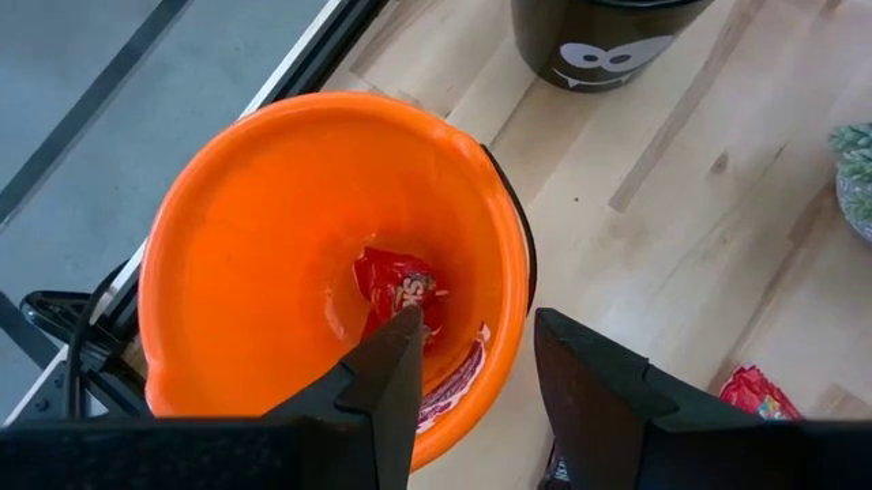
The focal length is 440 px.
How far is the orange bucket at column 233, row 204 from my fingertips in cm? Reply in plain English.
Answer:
The orange bucket at column 233, row 204 sits 16.4 centimeters from the gripper's fingertips.
